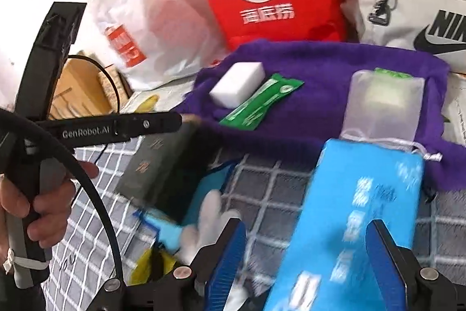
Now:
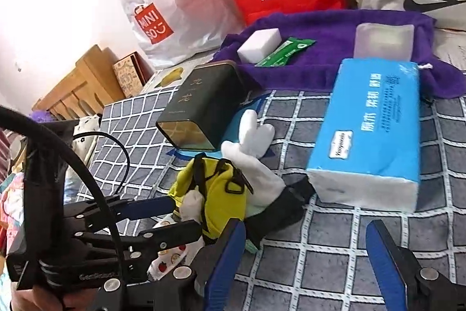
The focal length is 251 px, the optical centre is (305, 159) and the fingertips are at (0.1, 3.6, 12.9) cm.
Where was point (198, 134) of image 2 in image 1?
[157, 209]
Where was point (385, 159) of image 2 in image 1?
out of view
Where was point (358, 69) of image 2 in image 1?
[344, 165]
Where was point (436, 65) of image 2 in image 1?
[446, 152]
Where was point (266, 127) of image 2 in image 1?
[231, 215]
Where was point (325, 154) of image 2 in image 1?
[285, 303]
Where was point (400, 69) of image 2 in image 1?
[399, 173]
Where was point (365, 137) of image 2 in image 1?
[335, 285]
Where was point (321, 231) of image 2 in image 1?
out of view
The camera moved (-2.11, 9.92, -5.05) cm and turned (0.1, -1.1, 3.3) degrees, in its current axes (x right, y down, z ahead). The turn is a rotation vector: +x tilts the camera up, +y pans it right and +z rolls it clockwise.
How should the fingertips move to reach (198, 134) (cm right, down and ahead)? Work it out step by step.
Same point in image 1: (157, 209)
Lens distortion: too large to triangulate
Depth by eye ≈ 28.9 cm
Right of the camera ≈ -13.2 cm
Down from the camera ≈ -3.2 cm
Offset = (right, down, depth) - fingertips = (-13.2, -3.2, 28.9) - (0.1, 3.6, 12.9) = (-13.3, -6.8, 16.0) cm
Between the fingers? no
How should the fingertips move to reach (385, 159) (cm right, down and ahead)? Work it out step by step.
Same point in image 1: out of view, so can't triangulate
Depth by eye ≈ 18.0 cm
Right of the camera ≈ 5.9 cm
Down from the camera ≈ 0.0 cm
Offset = (right, down, depth) - fingertips = (5.9, 0.0, 18.0) - (0.1, 3.6, 12.9) = (5.8, -3.6, 5.1) cm
Between the fingers? no
